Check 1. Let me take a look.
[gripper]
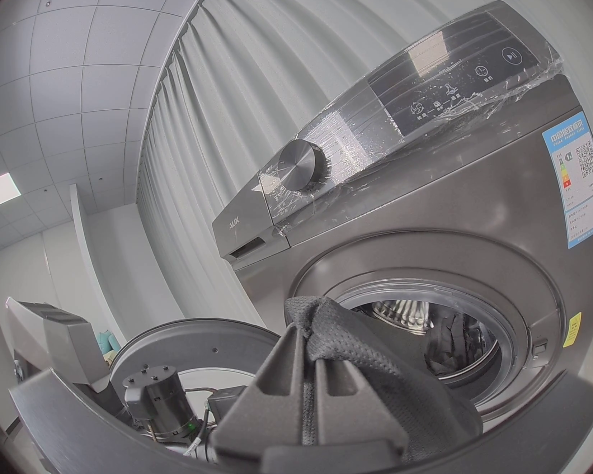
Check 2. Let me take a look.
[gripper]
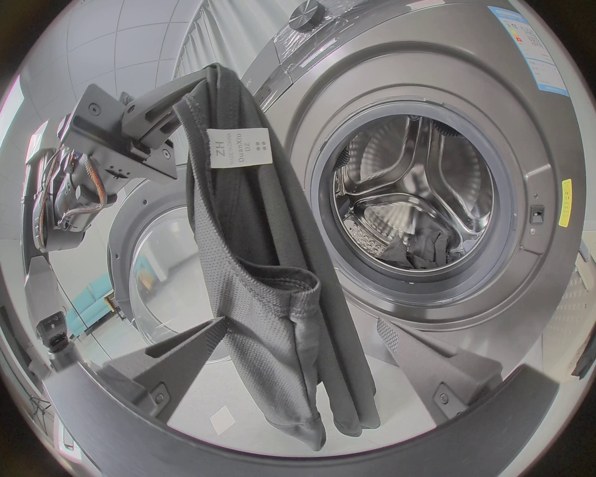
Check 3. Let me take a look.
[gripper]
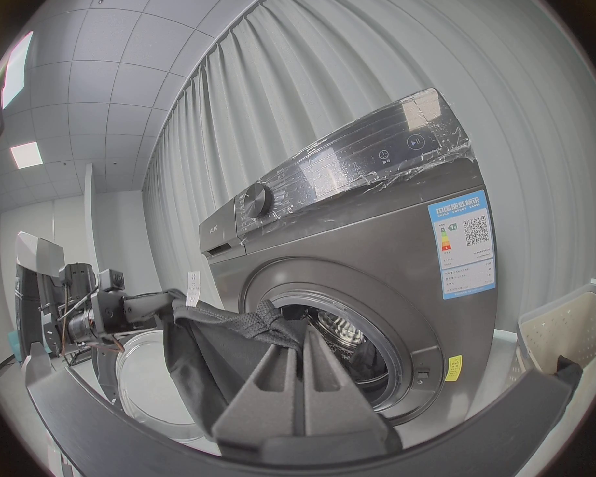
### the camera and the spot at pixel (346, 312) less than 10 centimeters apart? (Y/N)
N

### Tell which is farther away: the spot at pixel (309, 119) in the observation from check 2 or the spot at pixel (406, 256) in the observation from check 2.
The spot at pixel (406, 256) in the observation from check 2

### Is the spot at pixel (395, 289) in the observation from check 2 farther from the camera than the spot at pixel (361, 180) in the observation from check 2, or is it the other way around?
The spot at pixel (361, 180) in the observation from check 2

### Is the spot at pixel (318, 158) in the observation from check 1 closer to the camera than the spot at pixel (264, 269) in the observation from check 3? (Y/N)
Y

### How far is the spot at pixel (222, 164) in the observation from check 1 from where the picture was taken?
Around 111.4 centimeters

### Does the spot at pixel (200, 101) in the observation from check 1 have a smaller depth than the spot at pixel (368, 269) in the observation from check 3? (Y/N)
N

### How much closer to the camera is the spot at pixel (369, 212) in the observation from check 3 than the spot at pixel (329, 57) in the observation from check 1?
36.4 centimeters

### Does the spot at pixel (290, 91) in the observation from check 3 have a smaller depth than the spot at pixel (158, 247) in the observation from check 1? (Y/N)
Y

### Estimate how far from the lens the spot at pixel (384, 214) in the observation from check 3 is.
Around 17.7 centimeters

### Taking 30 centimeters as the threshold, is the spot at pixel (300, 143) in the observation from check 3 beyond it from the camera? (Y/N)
Y

